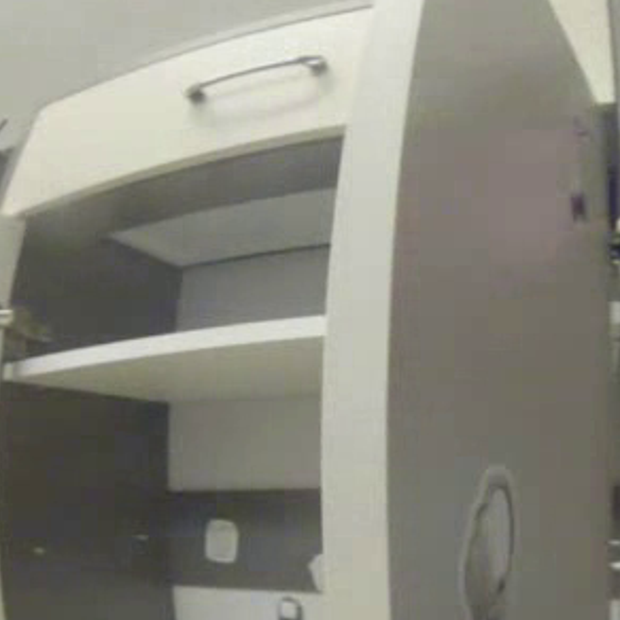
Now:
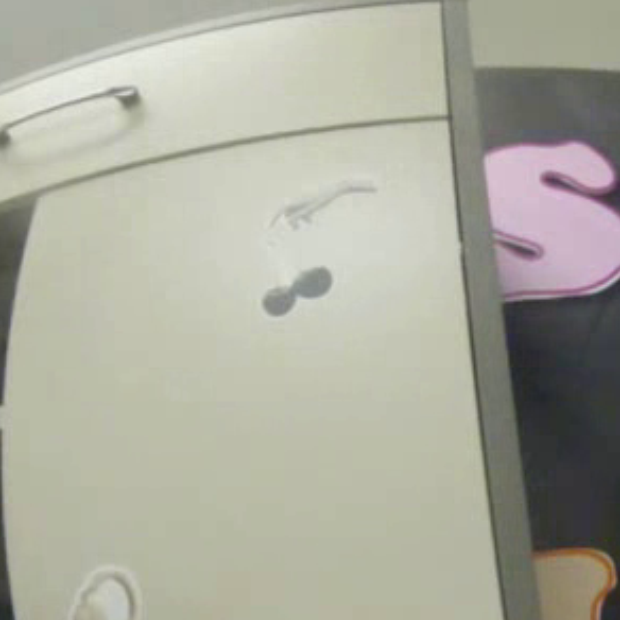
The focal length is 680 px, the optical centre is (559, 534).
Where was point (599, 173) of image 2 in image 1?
out of view
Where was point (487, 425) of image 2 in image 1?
out of view
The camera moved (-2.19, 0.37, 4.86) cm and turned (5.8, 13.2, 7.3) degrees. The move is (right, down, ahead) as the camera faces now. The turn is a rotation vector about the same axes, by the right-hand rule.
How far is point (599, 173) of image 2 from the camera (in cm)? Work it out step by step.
Same point in image 1: out of view, so can't triangulate
Depth ≈ 65.4 cm
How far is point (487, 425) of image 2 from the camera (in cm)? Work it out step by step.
Same point in image 1: out of view, so can't triangulate
Depth ≈ 30.2 cm
